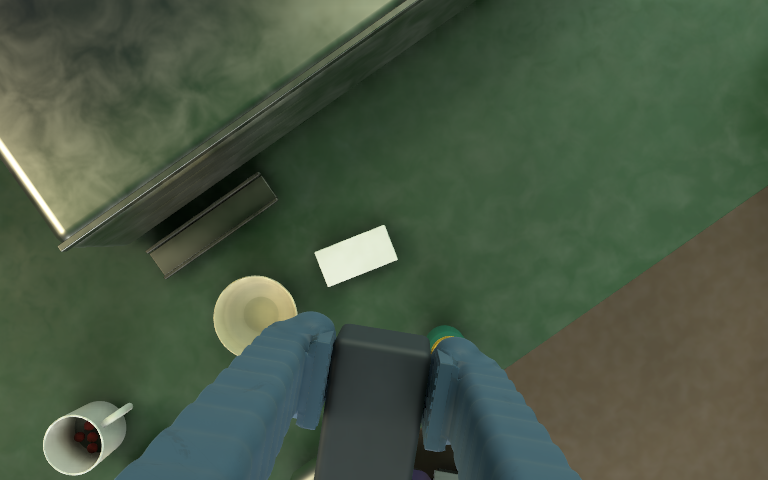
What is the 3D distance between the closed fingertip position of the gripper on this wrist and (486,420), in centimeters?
10.3

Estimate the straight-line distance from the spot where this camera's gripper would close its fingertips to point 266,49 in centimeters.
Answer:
62.5

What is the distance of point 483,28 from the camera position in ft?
3.327

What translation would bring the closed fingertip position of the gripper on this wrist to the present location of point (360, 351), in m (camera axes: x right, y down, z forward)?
(-0.008, -0.015, -0.013)

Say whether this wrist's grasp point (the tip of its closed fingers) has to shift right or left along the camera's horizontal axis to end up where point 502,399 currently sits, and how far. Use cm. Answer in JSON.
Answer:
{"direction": "right", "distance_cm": 4.6}

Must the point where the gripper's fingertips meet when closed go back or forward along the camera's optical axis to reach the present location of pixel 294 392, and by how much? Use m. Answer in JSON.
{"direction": "back", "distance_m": 0.060}

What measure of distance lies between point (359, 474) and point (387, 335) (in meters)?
0.064

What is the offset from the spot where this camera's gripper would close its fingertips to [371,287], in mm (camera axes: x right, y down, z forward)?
(-18, 12, 721)

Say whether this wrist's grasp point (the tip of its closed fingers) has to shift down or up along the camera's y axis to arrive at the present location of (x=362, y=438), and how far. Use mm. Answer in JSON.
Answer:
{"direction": "down", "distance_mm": 26}

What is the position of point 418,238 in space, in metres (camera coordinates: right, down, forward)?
(0.056, -0.002, 1.017)

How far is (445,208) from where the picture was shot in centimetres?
101.6

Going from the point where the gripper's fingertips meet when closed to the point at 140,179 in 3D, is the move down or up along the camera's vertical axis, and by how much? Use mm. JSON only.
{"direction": "up", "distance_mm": 144}

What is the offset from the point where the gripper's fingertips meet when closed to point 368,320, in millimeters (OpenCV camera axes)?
(-23, 65, 722)

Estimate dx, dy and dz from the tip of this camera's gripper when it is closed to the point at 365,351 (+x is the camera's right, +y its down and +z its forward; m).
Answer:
(-0.006, -0.015, -0.014)

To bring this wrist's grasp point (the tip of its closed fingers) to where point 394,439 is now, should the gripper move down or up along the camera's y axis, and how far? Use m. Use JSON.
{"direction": "down", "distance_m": 0.026}

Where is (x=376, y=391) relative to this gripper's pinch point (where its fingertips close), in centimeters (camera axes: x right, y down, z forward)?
(-0.1, 0.4, -1.2)

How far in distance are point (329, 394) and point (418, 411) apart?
41 millimetres

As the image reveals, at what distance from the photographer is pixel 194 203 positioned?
1.018 m

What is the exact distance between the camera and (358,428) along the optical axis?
0.938 feet
